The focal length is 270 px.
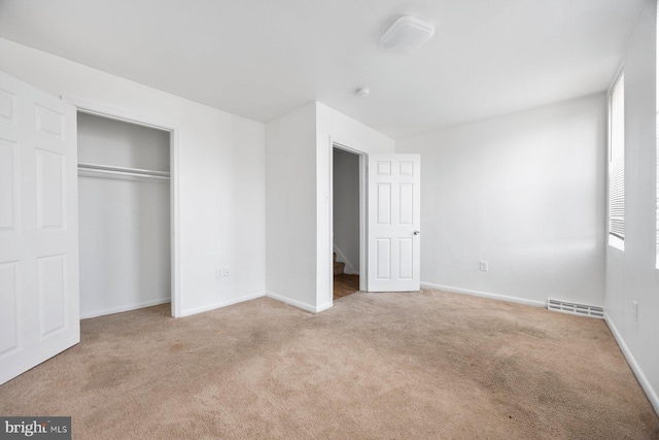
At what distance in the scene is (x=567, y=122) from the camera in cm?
304

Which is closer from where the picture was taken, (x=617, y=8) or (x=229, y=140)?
(x=617, y=8)

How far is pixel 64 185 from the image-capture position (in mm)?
2150

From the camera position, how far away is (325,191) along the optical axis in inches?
125

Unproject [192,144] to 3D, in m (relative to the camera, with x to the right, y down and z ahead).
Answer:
(-1.54, -0.84, 3.02)

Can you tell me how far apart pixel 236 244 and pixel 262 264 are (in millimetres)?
462

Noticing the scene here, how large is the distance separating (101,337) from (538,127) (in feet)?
16.6

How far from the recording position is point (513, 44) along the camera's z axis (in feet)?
6.70

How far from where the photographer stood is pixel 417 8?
1.69 m

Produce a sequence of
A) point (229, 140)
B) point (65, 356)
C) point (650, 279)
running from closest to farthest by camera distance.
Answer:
point (650, 279) → point (65, 356) → point (229, 140)

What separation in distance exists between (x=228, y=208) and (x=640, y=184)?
3.63m

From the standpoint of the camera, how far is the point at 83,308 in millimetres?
2834

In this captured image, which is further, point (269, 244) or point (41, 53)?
point (269, 244)

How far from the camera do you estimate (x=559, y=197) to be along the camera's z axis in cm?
312

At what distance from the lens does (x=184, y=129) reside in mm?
2963

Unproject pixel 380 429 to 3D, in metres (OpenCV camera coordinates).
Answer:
(0.26, 1.05, 1.36)

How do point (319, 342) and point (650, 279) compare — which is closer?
point (650, 279)

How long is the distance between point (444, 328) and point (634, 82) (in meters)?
2.36

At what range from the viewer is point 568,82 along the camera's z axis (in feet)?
8.66

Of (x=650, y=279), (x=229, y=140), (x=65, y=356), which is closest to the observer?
(x=650, y=279)

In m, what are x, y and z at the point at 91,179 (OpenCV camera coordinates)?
(-2.54, -0.43, 2.88)

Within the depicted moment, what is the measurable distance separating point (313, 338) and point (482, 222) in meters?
2.75

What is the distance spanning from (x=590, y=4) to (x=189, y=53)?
9.06 ft
